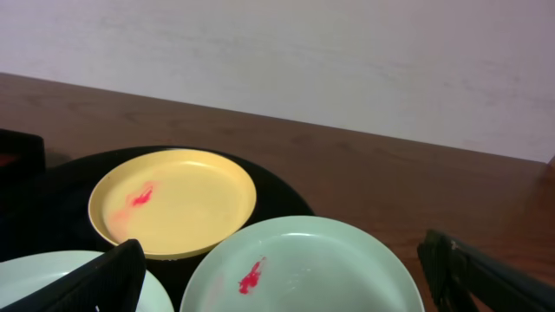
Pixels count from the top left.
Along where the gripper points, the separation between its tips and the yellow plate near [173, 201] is 21.3 cm.
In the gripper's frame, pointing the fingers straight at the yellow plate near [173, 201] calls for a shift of 12.4 cm left and 12.1 cm down.
